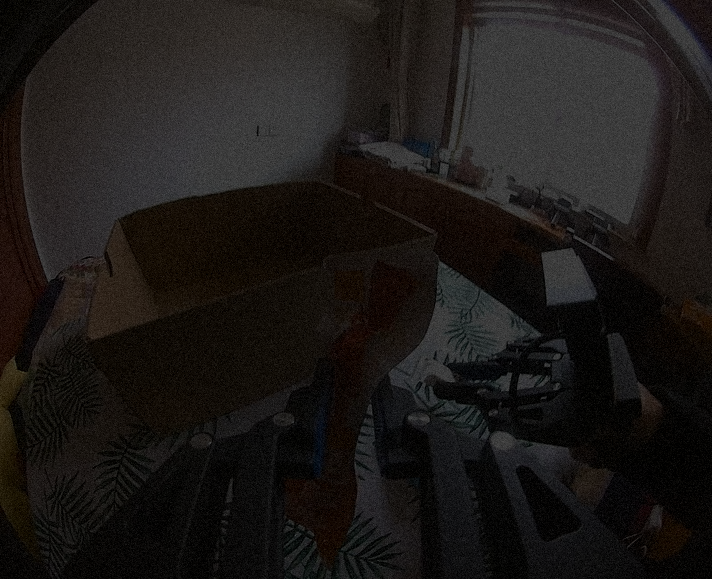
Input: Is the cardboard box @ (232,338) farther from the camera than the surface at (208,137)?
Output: No
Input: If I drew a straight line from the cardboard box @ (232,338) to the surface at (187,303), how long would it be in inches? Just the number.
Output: 8.0
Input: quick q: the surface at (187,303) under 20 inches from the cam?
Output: Yes
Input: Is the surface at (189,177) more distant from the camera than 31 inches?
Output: Yes
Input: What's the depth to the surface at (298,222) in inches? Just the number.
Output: 16.4
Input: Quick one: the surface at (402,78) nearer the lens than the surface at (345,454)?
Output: No
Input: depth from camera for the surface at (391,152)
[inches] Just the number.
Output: 65.5
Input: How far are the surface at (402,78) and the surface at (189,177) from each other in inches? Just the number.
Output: 66.7
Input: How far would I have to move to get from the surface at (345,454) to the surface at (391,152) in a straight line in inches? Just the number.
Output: 74.7
